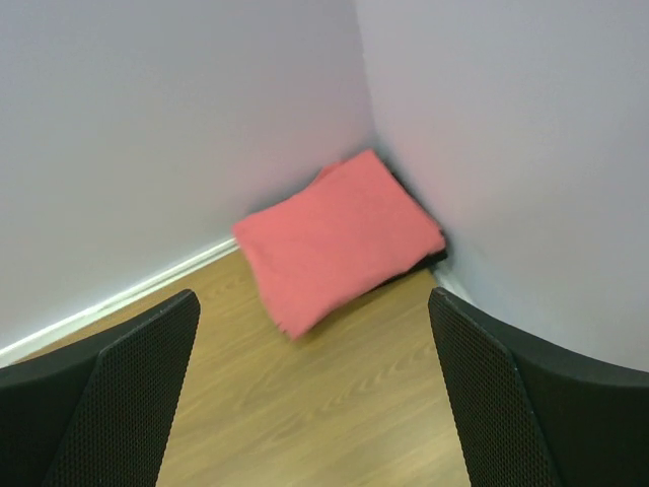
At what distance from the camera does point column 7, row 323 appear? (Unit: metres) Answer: 0.625 metres
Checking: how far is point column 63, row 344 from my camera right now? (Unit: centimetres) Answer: 64.8 centimetres
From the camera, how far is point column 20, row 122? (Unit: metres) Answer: 0.413 metres
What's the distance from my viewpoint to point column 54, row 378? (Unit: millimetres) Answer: 73 millimetres
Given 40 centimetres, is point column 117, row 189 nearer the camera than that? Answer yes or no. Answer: no
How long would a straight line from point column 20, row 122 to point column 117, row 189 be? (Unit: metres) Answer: 0.130 metres
